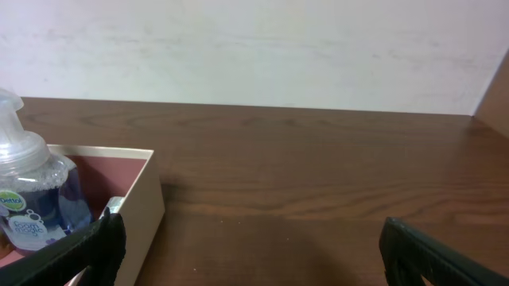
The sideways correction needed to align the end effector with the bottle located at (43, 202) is 181 millimeters to the left.
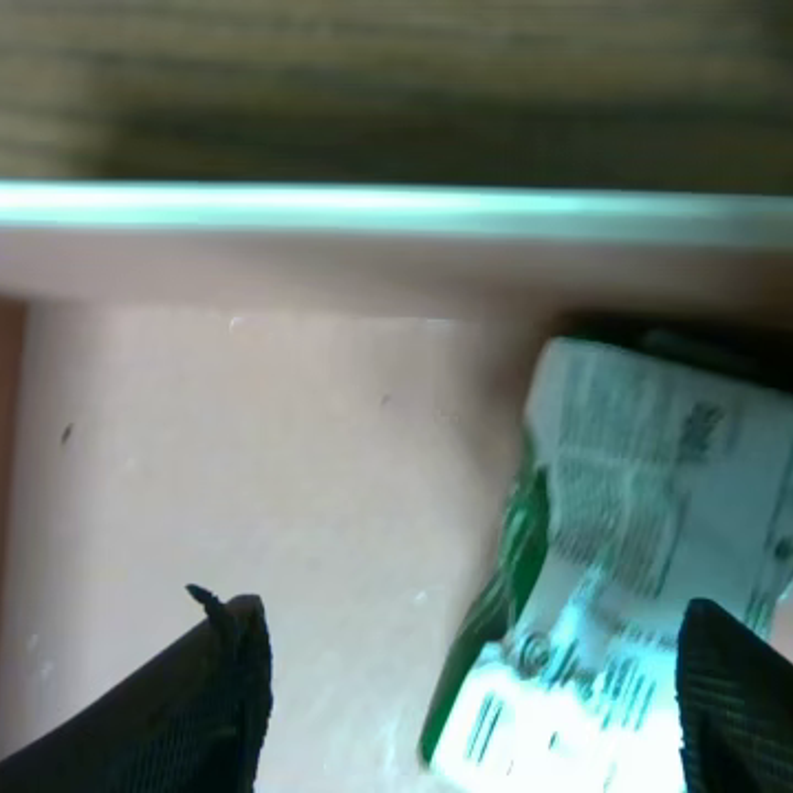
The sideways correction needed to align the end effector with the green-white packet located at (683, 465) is 36 millimeters to the right.
